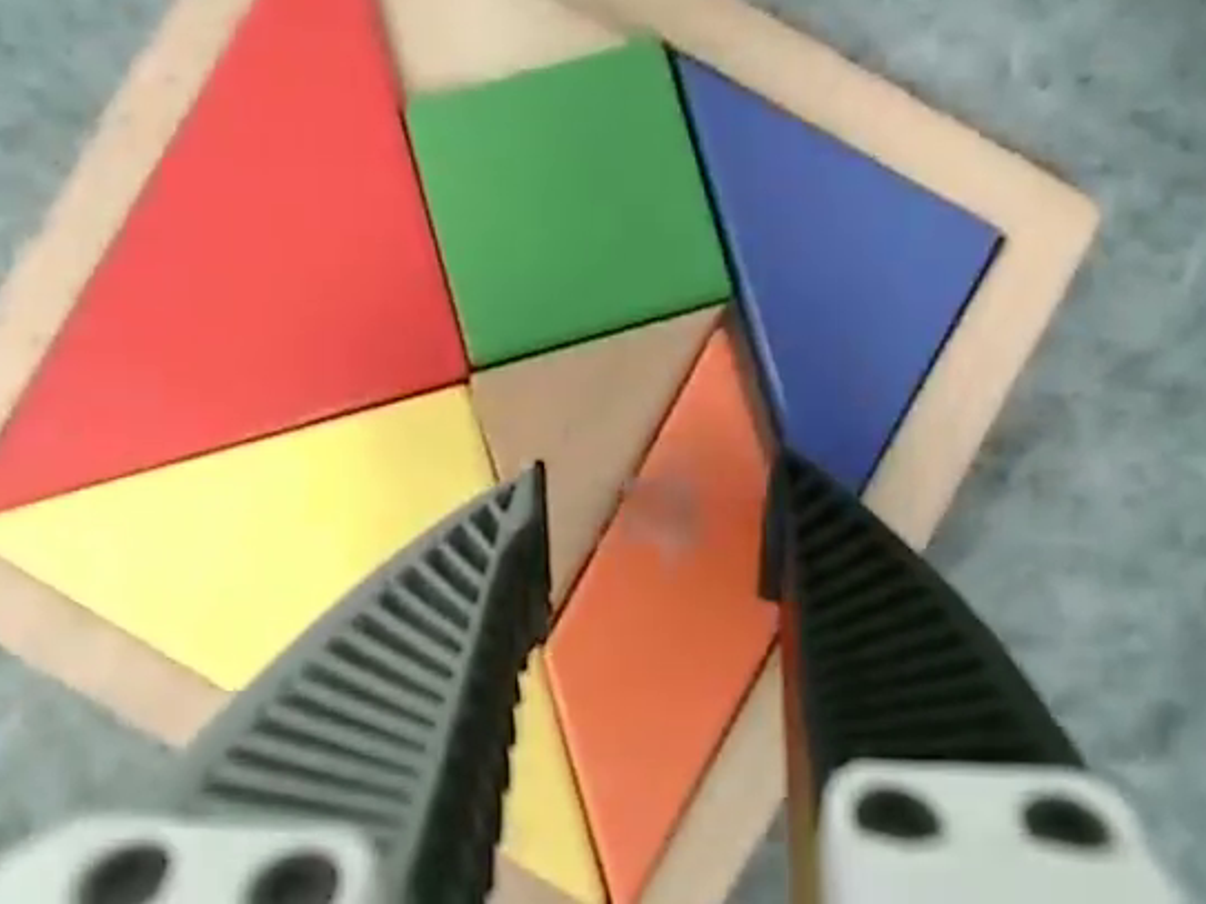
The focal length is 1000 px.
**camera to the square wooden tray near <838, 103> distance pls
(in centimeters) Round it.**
13 centimeters or so.

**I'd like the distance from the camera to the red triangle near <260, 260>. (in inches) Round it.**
It's roughly 5 inches from the lens.

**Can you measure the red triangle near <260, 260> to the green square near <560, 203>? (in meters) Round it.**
About 0.04 meters apart.

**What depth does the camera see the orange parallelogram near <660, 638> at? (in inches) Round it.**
Approximately 5 inches.

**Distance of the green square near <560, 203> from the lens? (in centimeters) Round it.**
Somewhere near 13 centimeters.

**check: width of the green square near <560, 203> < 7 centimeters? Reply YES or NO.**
YES

